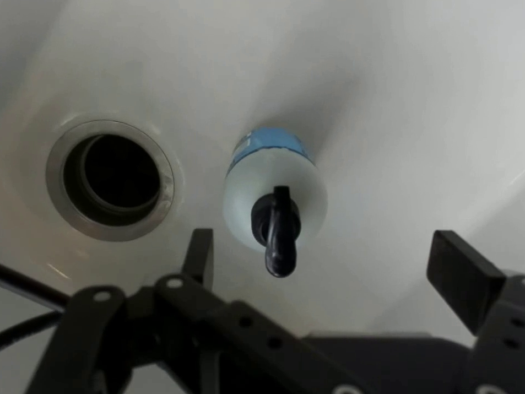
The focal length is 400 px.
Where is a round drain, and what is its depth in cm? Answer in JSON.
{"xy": [109, 169], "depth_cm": 37.4}
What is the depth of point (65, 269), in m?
0.39
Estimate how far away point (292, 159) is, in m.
0.24
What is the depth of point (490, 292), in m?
0.12
